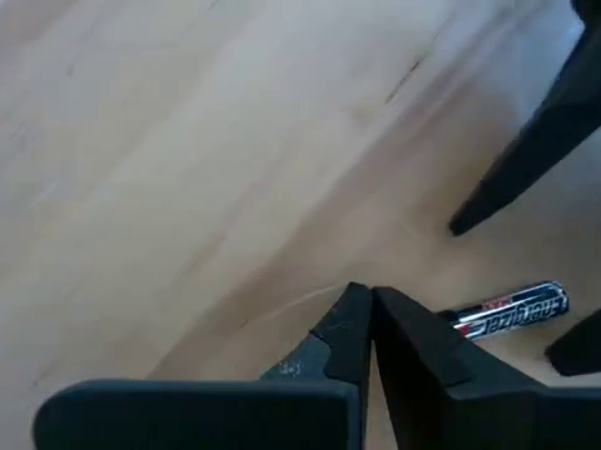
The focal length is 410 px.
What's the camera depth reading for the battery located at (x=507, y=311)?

approx. 4 inches

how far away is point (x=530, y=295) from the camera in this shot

approx. 4 inches

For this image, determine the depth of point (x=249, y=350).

approx. 3 inches

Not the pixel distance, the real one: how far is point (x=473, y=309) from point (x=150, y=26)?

approx. 4 inches

